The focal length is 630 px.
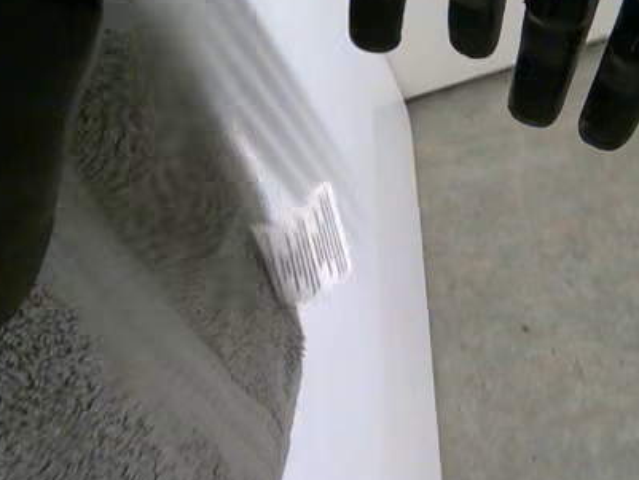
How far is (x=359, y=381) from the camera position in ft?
1.499

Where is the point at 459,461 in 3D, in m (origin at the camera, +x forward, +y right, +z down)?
(0.584, 0.135, 0.212)

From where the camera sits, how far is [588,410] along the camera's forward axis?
557mm

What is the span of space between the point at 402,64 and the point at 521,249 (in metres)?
0.286

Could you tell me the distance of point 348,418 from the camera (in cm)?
42.1

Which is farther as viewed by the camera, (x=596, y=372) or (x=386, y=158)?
(x=386, y=158)

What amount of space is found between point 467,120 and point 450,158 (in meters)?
0.062

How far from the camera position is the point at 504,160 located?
0.751 meters

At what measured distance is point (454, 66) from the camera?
80.2 cm

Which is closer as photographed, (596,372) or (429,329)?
(596,372)

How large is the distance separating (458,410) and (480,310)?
4.41 inches

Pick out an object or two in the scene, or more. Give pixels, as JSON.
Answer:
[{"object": "white label", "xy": [306, 243]}]

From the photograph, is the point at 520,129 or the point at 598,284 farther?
the point at 520,129

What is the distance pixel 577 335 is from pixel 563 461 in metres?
0.124

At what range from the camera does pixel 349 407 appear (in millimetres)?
429

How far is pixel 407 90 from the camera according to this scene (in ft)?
2.741

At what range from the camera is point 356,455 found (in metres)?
0.416

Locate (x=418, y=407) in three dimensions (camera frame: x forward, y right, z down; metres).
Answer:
(0.571, 0.092, 0.155)
